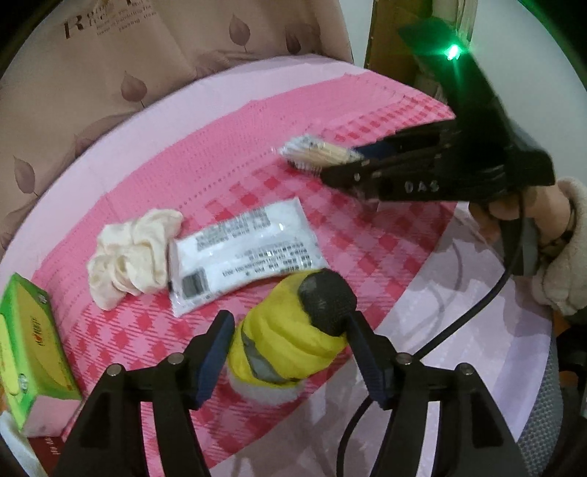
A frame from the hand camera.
1. From where this photo was taken, how far away is the point at [174, 182], in cm?
19.7 centimetres.
2. quick q: the point at [378, 244] farther from cam than the point at [245, 322]?
Yes.
3. Depth reading at the point at [181, 141], in cm?
23.2 centimetres.
